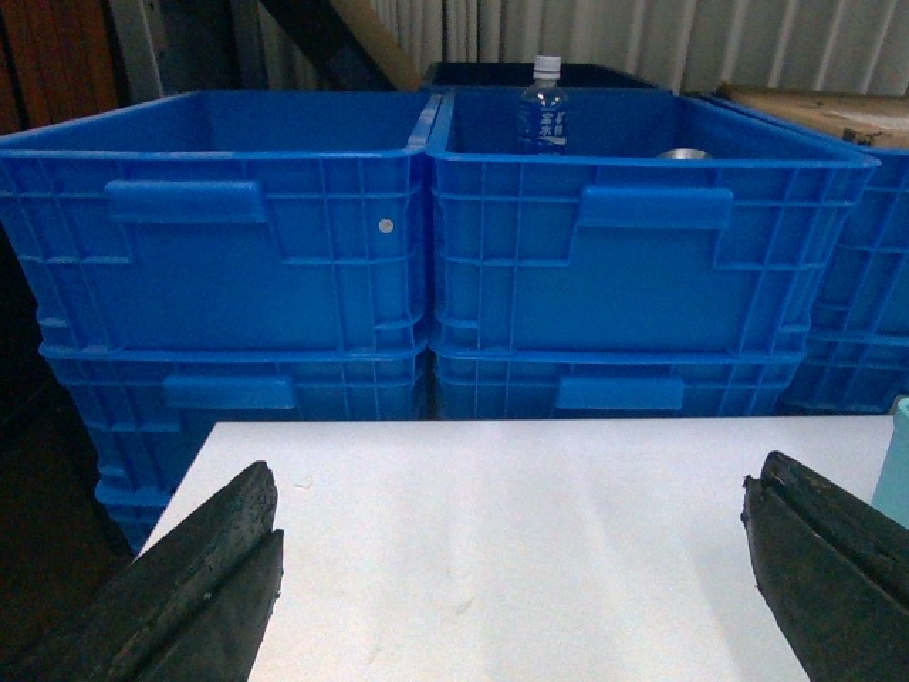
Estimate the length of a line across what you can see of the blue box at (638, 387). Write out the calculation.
True size ≈ 29.9 cm
Edges: (435, 381), (781, 392)
Size in the image = √((781 - 435)² + (392 - 381)²) = 346 px
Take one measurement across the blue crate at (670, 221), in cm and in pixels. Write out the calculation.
True size ≈ 29.8 cm
Edges: (435, 219), (842, 223)
Size in the image = √((842 - 435)² + (223 - 219)²) = 407 px
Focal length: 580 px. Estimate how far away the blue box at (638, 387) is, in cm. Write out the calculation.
Depth = focal length · true size / size in the image = 580 · 29.9 / 346 = 50.1 cm
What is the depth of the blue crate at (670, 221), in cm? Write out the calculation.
Depth = focal length · true size / size in the image = 580 · 29.8 / 407 = 42.5 cm
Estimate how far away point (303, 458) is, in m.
0.437
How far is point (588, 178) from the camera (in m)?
0.392
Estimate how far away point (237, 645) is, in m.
0.088
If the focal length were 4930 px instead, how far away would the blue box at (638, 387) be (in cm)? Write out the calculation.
Depth = focal length · true size / size in the image = 4930 · 29.9 / 346 = 426.0 cm
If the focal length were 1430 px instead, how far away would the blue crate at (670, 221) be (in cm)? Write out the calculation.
Depth = focal length · true size / size in the image = 1430 · 29.8 / 407 = 104.7 cm
